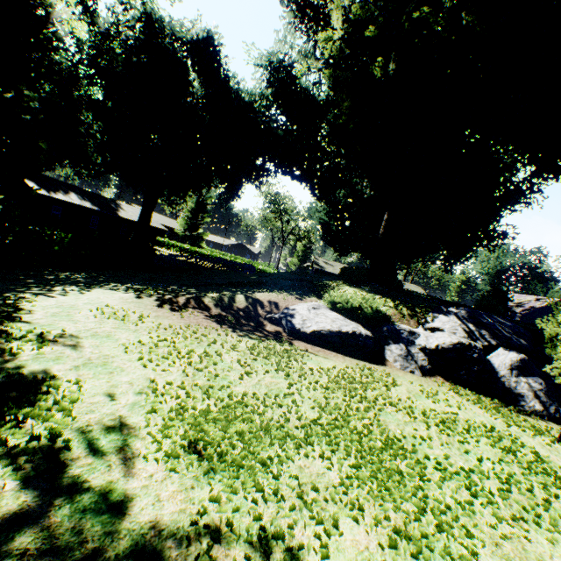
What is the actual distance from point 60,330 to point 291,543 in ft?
19.5

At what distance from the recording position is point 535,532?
3.91 m

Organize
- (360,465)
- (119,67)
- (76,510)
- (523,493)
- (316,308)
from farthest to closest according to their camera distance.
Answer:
(119,67) > (316,308) > (523,493) > (360,465) > (76,510)

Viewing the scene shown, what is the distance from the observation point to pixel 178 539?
8.13 feet

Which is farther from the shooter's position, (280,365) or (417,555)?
(280,365)

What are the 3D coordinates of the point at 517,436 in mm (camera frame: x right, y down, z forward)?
(6125, 4019, 7246)

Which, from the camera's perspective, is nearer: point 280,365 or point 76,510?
point 76,510

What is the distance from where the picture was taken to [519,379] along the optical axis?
1037 cm

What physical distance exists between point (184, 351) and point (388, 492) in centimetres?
481

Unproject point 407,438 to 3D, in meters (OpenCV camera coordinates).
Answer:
(2.50, 3.12, 5.54)

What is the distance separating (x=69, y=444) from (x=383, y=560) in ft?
11.5

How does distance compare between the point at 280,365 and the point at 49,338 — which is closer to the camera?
the point at 49,338

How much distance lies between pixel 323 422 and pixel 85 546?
12.2 ft

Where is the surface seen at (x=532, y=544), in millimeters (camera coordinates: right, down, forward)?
(3267, 3426, 3637)

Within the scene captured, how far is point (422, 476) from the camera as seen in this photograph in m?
4.45

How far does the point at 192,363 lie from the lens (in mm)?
6121

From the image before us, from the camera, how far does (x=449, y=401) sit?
8641 millimetres

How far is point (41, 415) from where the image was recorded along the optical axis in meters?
3.33

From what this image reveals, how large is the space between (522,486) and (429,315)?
9324mm

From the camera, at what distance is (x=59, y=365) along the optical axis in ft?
15.1

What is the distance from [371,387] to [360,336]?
334cm

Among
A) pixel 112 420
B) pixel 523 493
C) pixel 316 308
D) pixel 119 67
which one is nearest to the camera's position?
pixel 112 420

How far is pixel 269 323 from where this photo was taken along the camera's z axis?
11.5 metres
